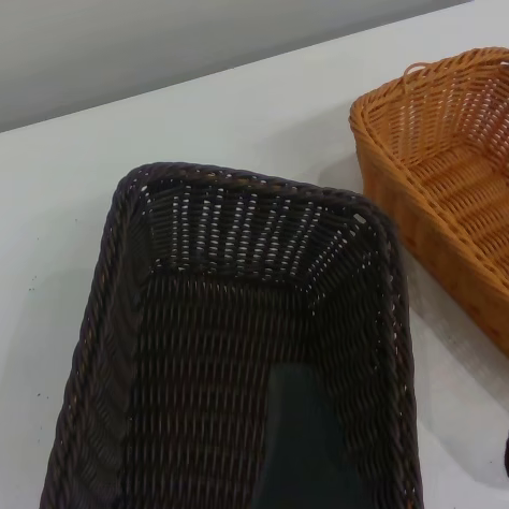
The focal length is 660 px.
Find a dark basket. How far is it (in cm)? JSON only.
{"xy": [233, 273], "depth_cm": 54.3}
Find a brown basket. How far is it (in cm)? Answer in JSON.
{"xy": [431, 131], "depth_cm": 63.3}
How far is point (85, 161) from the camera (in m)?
0.624
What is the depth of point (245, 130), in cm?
66.5
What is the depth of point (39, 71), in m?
0.708
